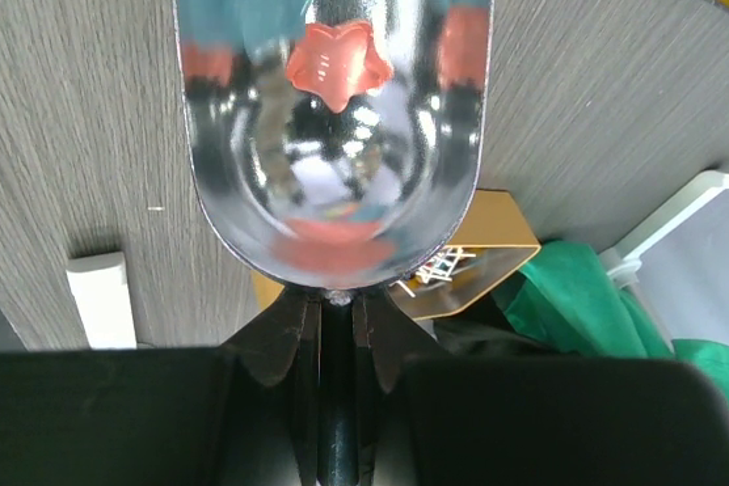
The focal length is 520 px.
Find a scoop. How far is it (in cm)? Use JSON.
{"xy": [334, 11], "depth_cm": 9.5}
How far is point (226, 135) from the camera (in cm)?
10.4
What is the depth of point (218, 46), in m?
0.100
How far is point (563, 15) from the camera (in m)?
0.263
